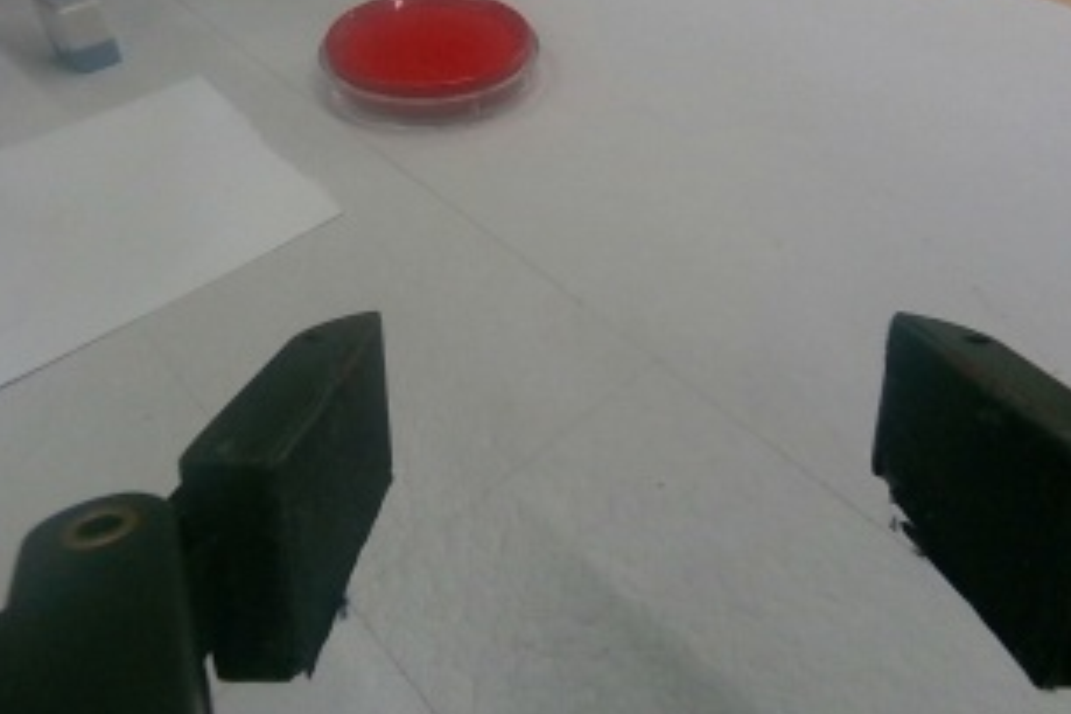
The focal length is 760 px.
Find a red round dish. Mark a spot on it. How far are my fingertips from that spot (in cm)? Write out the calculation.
Where the fingertips would meet: at (625, 365), depth ≈ 11.2 cm
Red round dish: at (428, 43), depth ≈ 27.9 cm
Forward = object depth − fingertip depth = 27.9 − 11.2 = 16.7 cm
Right of the fingertips ≈ -5.9 cm
Down from the fingertips ≈ -10.8 cm
Straight-line distance = √(forward² + right² + down²) = √(16.7² + (-5.9)² + (-10.8)²) = 20.7 cm
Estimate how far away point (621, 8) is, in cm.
32.9
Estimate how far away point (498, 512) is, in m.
0.16
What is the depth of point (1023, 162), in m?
0.26
